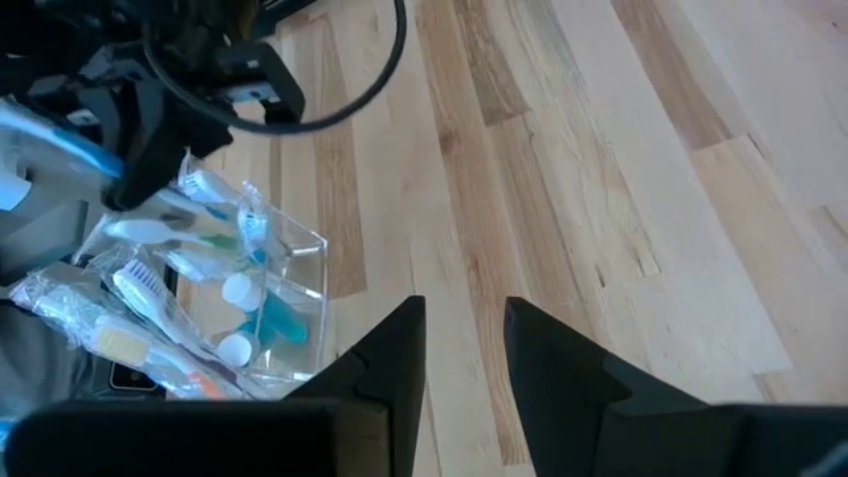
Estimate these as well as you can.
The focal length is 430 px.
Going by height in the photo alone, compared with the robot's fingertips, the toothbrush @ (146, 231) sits higher.
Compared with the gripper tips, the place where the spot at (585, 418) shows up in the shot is lower.
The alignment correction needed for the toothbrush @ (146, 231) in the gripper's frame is 16.4 cm to the left and 2.3 cm down.
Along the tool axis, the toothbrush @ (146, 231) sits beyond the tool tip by 12.7 cm.
